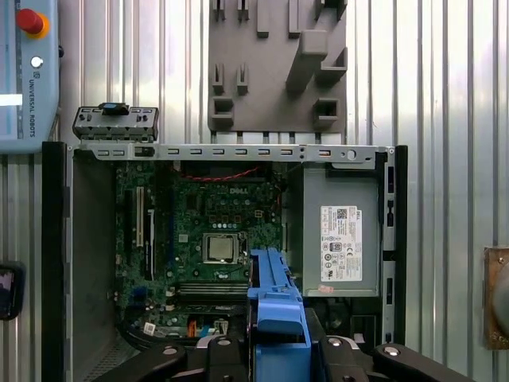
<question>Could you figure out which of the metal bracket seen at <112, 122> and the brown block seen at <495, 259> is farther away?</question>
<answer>The brown block.</answer>
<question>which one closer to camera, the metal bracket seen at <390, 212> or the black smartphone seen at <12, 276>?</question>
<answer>The metal bracket.</answer>
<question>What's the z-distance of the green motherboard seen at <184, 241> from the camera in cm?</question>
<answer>Approx. 45.8 cm.</answer>
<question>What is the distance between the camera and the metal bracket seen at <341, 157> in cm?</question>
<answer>Approx. 30.8 cm.</answer>
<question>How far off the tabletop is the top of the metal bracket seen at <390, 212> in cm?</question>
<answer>Approx. 17.0 cm.</answer>
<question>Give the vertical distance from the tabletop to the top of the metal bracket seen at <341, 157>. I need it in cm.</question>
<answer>Approx. 17.6 cm.</answer>
